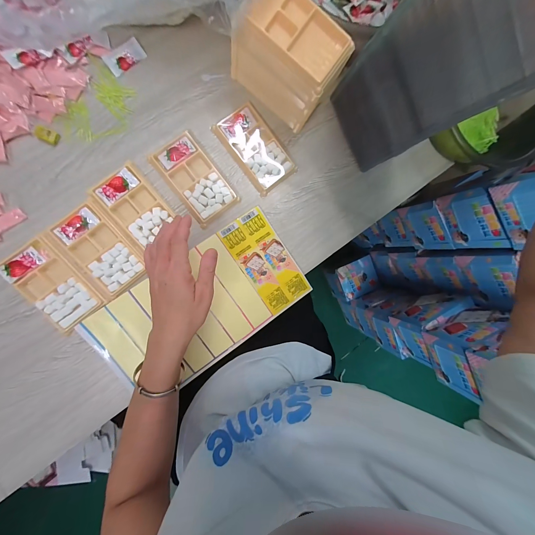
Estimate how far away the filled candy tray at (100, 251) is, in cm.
35.5
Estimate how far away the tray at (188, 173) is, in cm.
37.5
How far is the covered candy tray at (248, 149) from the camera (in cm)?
39.8
